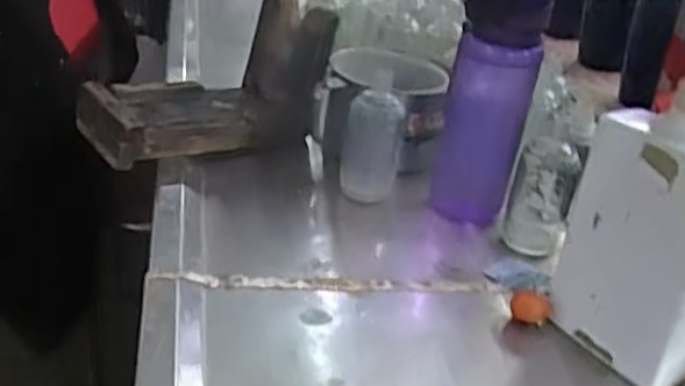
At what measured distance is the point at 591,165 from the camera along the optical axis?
59.6 centimetres

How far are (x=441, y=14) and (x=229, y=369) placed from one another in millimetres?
706

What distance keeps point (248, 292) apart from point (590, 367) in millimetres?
271

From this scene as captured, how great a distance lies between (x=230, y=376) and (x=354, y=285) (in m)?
0.12

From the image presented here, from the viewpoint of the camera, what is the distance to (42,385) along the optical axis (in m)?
1.52

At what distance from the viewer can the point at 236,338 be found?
0.62 metres

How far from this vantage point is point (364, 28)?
1142 millimetres

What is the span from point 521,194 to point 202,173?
31.2cm

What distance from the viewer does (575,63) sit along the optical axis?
1233 mm

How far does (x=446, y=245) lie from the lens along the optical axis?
0.77 m

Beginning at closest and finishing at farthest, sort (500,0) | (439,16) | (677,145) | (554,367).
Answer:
1. (677,145)
2. (554,367)
3. (500,0)
4. (439,16)

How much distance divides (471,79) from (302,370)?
299 mm

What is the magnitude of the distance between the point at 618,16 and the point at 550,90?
0.37 meters

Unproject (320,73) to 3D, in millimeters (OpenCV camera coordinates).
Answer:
(-24, -128, 875)

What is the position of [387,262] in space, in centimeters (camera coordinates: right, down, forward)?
(4.2, 6.4, 76.2)

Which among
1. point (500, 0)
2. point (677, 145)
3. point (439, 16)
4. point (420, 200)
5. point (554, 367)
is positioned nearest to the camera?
point (677, 145)

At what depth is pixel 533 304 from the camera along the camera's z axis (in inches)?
25.33

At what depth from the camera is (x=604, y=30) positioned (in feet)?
3.92

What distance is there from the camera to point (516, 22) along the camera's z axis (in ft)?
2.40

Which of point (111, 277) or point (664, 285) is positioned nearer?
point (664, 285)

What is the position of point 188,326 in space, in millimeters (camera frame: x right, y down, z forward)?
(-117, 101, 619)

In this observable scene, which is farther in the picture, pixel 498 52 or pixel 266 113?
pixel 266 113

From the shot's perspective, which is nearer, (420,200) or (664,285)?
(664,285)
